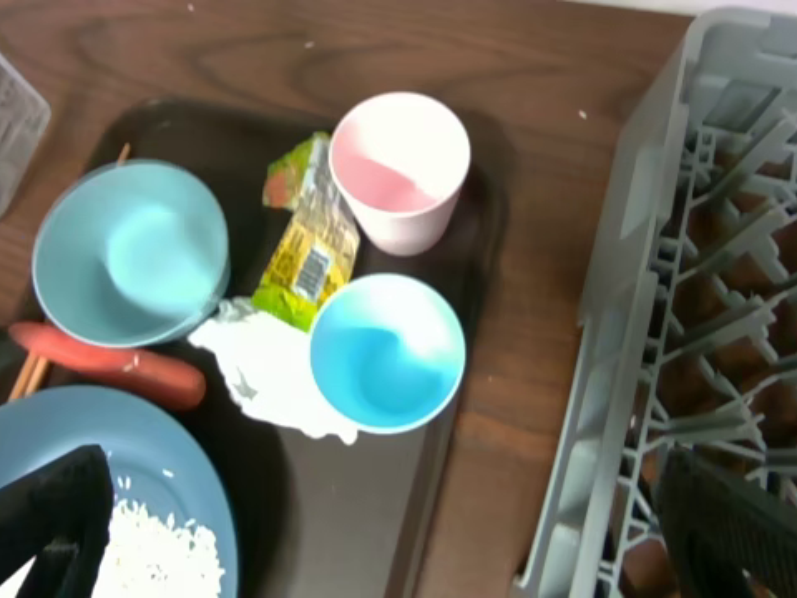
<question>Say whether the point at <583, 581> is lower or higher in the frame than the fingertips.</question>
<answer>Lower</answer>
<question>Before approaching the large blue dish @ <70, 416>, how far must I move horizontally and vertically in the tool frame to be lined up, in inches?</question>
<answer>Left 7.4 in; down 4.8 in</answer>
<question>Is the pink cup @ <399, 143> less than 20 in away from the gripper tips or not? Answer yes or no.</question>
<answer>Yes</answer>
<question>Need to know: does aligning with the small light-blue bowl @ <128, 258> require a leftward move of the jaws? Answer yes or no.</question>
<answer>Yes</answer>
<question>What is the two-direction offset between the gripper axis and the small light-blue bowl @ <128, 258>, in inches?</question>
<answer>Left 7.1 in; down 2.2 in</answer>
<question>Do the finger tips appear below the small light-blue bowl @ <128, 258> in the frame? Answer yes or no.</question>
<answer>Yes</answer>
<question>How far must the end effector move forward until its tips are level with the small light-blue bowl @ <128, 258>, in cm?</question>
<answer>~26.7 cm</answer>
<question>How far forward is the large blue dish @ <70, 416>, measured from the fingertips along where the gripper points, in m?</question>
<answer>~0.181 m</answer>
